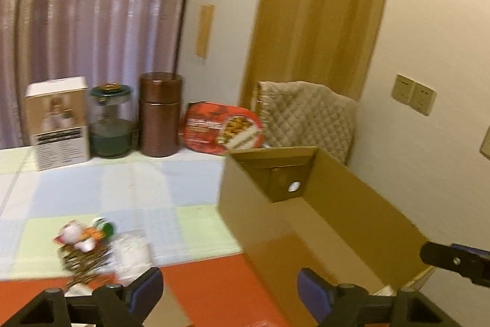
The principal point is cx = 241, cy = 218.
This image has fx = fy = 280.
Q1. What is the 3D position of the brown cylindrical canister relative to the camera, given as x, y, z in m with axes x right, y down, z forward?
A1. (-0.159, -0.258, 0.571)

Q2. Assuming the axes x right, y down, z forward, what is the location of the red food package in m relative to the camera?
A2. (-0.033, -0.190, 0.686)

